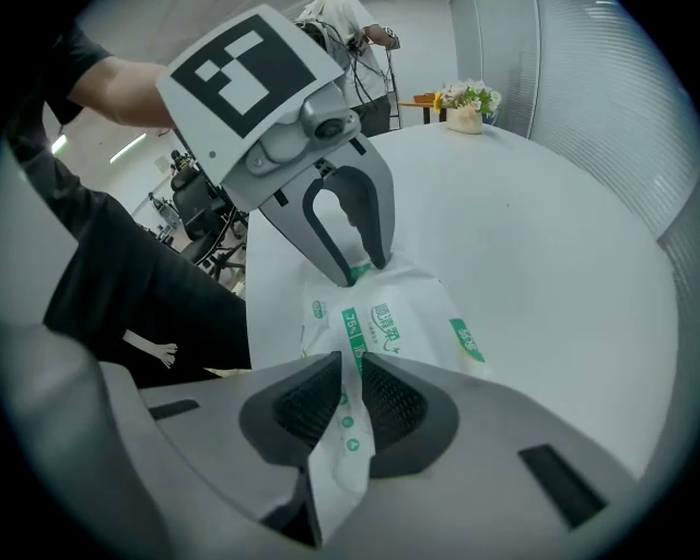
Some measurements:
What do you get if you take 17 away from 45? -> 28
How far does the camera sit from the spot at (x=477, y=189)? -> The estimated depth of the spot at (x=477, y=189) from the camera is 219 millimeters.
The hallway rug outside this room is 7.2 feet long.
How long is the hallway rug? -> 7.2 feet
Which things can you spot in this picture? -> two grippers, a white and green packet, a white table, flowers, office chairs, people
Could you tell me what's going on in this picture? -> Two grippers are holding a white and green plastic packet over a white table, with people, office chairs and a pot of flowers in the background.
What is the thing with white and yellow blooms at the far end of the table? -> a pot of flowers
